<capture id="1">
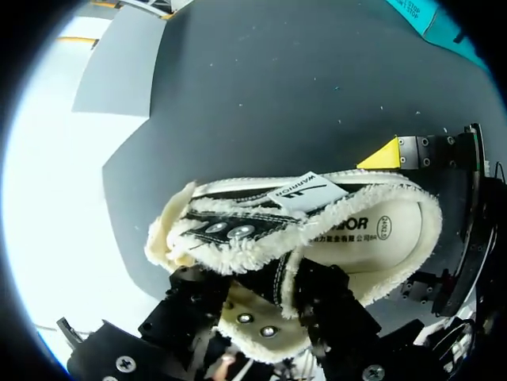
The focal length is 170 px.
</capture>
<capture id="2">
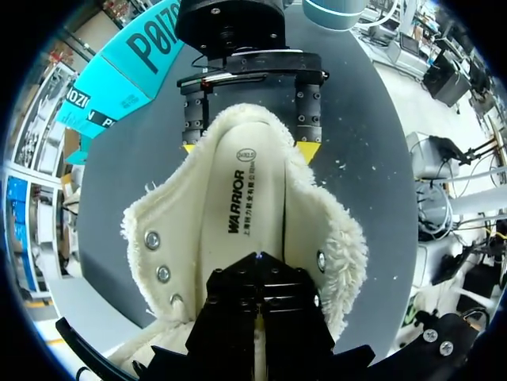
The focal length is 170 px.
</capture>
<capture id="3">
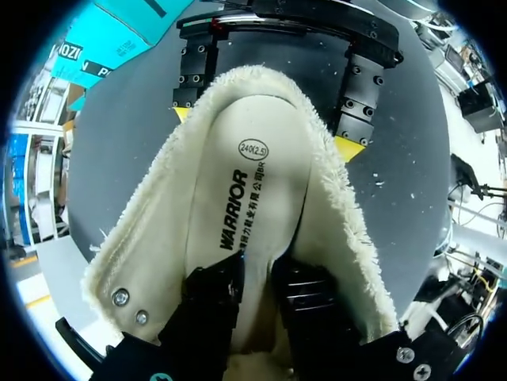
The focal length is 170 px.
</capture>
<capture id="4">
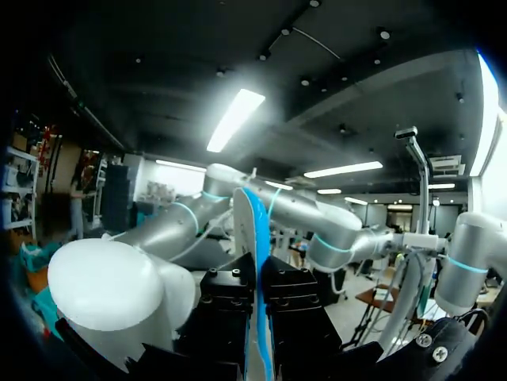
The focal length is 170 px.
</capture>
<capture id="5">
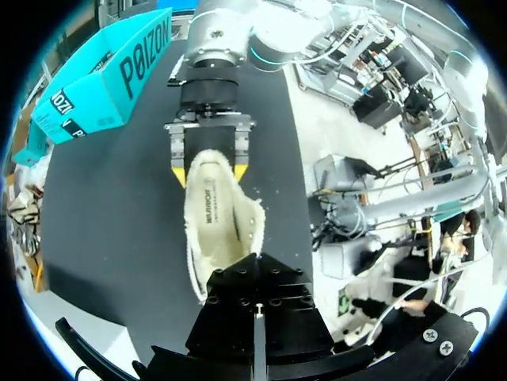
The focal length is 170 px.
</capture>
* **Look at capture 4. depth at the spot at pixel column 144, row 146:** 403.6 cm
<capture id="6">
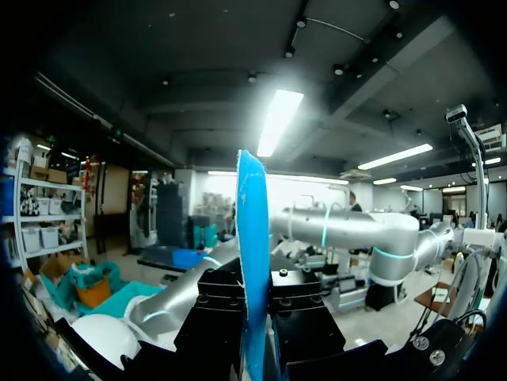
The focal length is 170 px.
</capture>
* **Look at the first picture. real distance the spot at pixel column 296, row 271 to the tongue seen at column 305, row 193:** 4.4 cm
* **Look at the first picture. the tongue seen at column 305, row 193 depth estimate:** 9.3 cm
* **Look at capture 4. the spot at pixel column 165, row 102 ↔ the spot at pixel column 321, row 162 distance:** 396.4 cm
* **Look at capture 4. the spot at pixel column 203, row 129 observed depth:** 342.3 cm
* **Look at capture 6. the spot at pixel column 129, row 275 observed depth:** 209.2 cm
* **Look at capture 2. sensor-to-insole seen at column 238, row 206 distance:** 12.0 cm
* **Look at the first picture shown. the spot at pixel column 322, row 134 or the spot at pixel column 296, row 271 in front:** The spot at pixel column 296, row 271
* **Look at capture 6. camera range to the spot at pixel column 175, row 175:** 487.1 cm
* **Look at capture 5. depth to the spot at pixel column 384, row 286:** 138.5 cm
